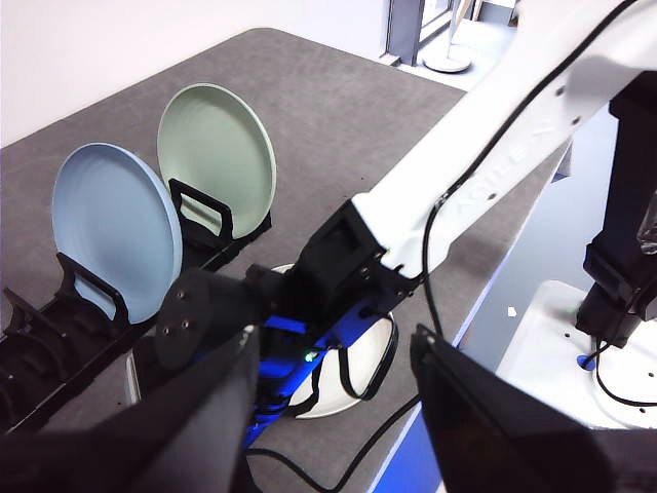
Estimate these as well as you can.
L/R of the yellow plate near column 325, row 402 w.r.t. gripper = left
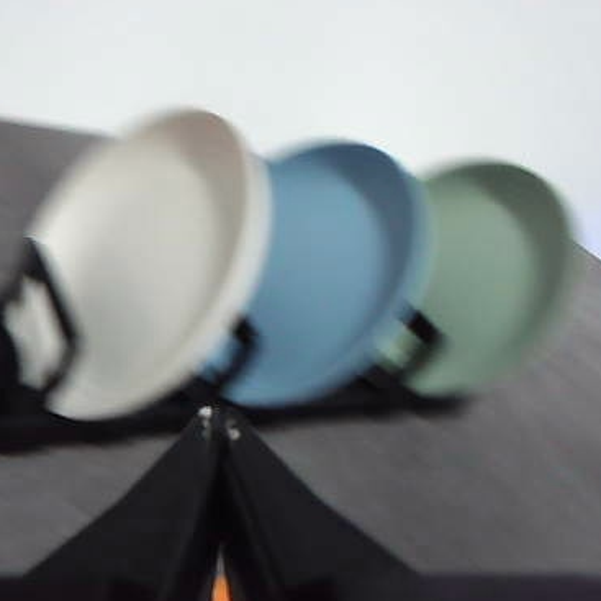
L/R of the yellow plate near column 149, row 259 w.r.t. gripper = left
